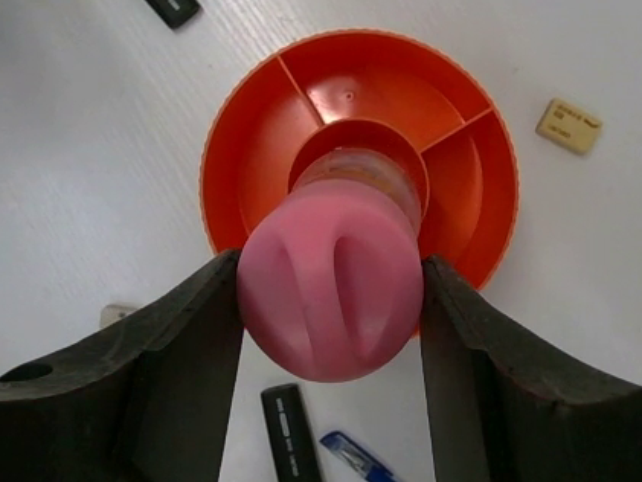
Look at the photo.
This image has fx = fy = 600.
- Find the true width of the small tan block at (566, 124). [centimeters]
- ~3.4 cm.
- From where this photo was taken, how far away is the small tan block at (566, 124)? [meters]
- ~0.359 m.
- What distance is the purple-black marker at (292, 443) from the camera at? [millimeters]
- ~365 mm.
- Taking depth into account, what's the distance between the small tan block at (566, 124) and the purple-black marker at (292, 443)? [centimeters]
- ~25.6 cm.
